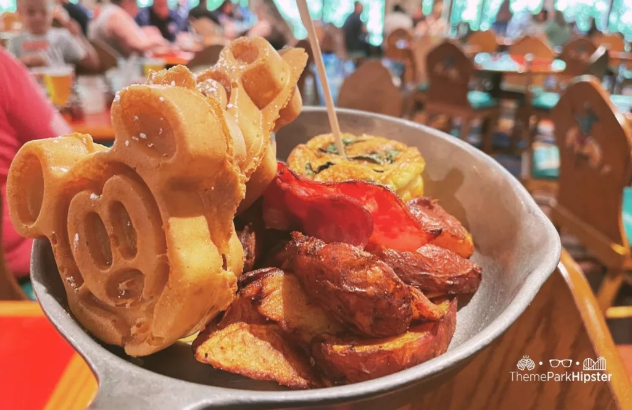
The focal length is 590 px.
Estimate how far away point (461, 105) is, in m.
3.65
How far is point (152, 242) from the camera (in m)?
0.67
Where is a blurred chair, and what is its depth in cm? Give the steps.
Position in the image: (457, 91)
Edge pixels: (433, 49), (490, 149)
Size in pixels = √((490 - 433)² + (149 - 49)²) = 115 px
Real size ≈ 70.6 cm
Depth = focal length × real size / size in pixels = 590 × 70.6 / 115 = 362.2 cm
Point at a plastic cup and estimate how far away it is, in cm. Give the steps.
Position in the image: (58, 83)
Edge pixels: (58, 66), (58, 106)
Size in pixels = 106 - 66 = 40 px
Real size ≈ 13.3 cm
Depth = focal length × real size / size in pixels = 590 × 13.3 / 40 = 196.2 cm
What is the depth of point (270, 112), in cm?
82.0
